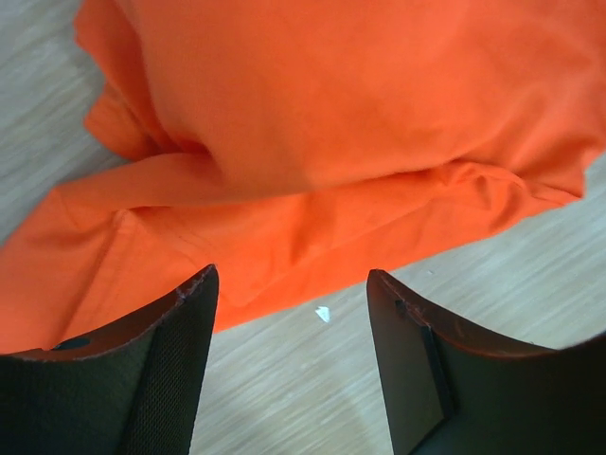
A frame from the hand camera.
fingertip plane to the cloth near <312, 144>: 6 centimeters
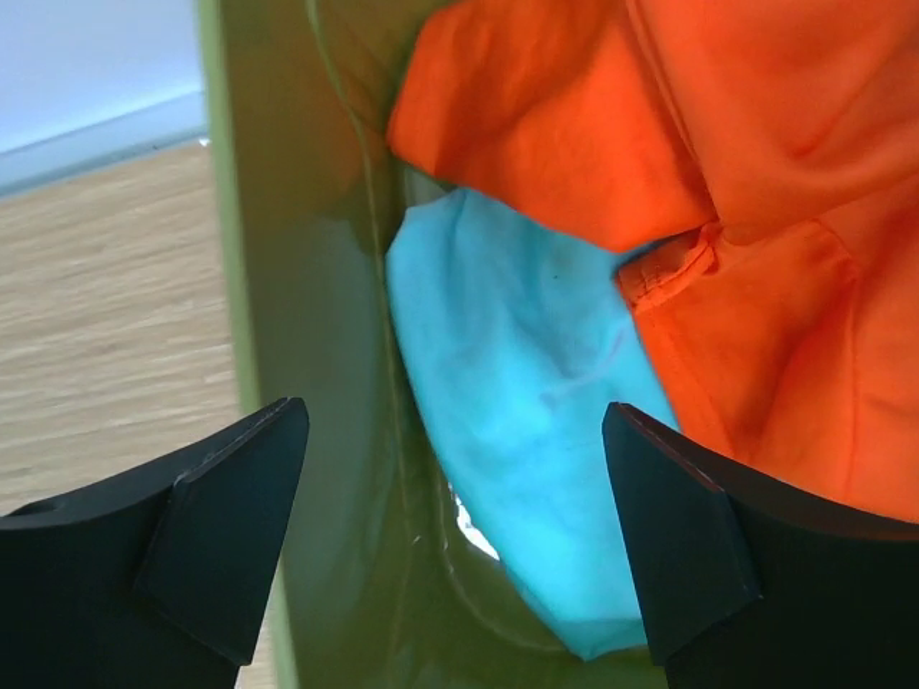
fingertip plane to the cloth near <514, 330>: 9 centimeters
